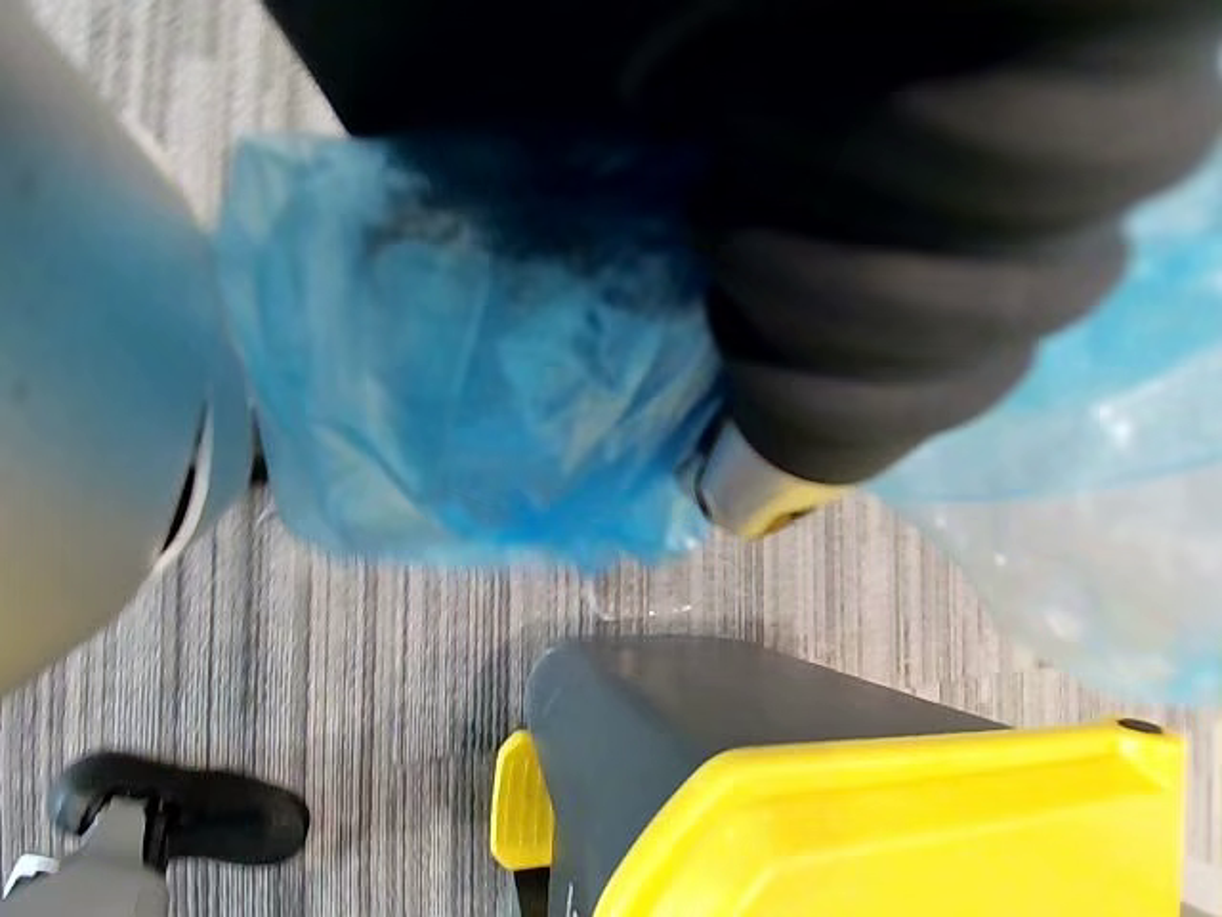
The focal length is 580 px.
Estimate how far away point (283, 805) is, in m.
0.489
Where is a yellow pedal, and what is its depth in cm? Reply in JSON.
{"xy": [524, 822], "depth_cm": 52.1}
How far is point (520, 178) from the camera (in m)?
0.081
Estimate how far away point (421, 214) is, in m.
0.086
